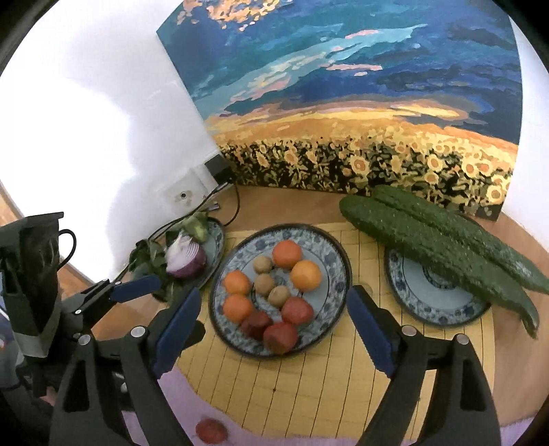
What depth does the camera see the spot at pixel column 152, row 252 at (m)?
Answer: 0.268 m
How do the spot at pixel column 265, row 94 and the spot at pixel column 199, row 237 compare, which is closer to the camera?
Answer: The spot at pixel column 265, row 94
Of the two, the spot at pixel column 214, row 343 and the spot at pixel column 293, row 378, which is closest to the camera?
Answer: The spot at pixel column 293, row 378
